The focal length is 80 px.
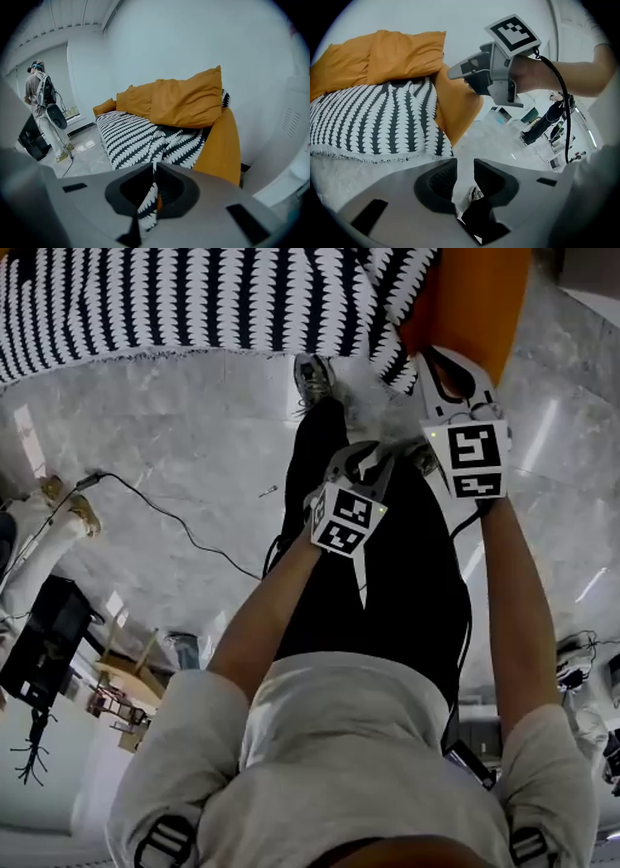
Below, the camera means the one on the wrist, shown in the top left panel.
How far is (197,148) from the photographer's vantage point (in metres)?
0.324

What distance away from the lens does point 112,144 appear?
45.0 centimetres

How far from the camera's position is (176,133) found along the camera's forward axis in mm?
451

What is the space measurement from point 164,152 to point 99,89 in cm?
190.2

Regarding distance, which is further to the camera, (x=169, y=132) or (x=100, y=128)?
(x=100, y=128)

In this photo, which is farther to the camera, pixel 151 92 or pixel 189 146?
pixel 151 92

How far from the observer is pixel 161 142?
13.73 inches

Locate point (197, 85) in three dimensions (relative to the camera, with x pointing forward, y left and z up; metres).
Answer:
(0.327, -0.212, 0.193)

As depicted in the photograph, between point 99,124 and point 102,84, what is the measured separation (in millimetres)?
1174

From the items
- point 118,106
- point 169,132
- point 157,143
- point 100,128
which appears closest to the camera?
point 157,143

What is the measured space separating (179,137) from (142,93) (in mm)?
552

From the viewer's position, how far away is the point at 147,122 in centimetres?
65.8

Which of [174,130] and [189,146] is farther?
[174,130]

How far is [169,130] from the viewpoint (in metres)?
0.496

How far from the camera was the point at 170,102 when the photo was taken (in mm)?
444

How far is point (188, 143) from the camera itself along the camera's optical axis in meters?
0.358

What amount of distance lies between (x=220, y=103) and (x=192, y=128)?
0.745 ft

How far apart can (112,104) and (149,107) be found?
2.771 feet

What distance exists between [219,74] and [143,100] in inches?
24.72

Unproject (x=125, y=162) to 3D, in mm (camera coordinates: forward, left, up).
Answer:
(324, 142, -185)

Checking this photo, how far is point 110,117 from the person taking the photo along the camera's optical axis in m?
0.901

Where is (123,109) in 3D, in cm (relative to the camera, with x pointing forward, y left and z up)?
(105.9, 46.2, 21.0)

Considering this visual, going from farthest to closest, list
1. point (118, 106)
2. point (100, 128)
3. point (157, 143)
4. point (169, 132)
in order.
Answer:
1. point (118, 106)
2. point (100, 128)
3. point (169, 132)
4. point (157, 143)
